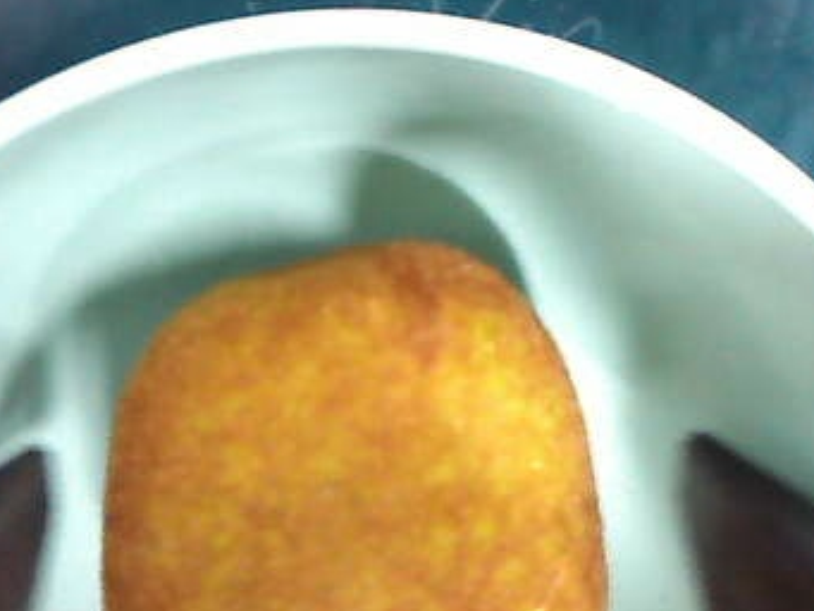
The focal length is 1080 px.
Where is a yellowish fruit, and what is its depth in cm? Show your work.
Pixel: (354, 516)
Edges: (106, 509), (597, 509)
Size in pixels = 597 − 106 = 491 px
Physical size ≈ 5.1 cm
Distance from the camera = focal length × physical size ÷ size in pixels = 1080 × 5.1 ÷ 491 = 11.2 cm
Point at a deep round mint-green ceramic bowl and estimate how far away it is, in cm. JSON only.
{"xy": [796, 328], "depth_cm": 10.9}
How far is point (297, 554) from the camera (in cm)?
10.6
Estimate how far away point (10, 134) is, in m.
0.091
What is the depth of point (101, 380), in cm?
14.2
